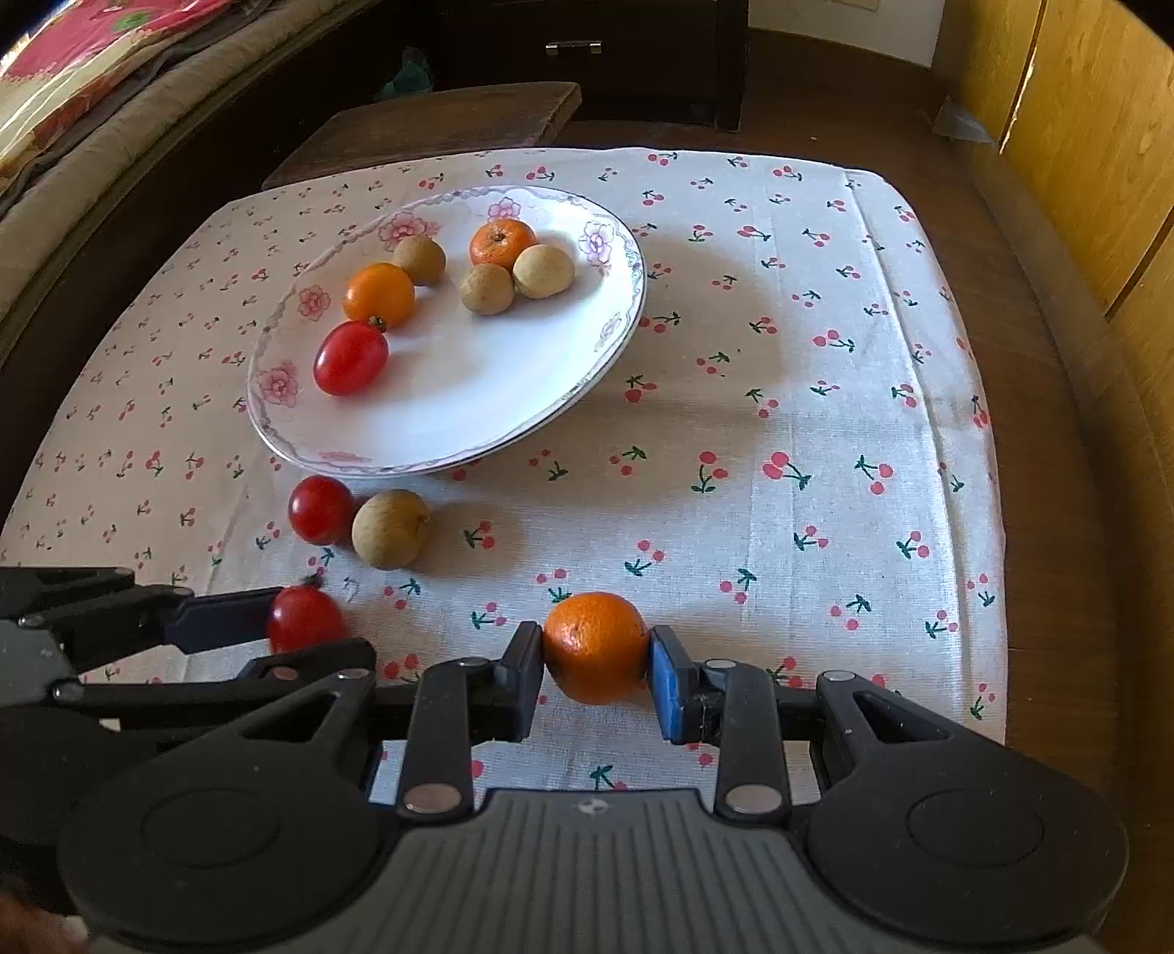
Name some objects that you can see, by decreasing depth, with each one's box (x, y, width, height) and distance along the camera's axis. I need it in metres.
1. wooden stool: [263, 81, 319, 108], 0.379 m
2. brown longan fruit: [391, 235, 55, 51], 0.246 m
3. white floral plate: [247, 186, 399, 292], 0.231 m
4. brown longan fruit: [460, 263, 54, 53], 0.231 m

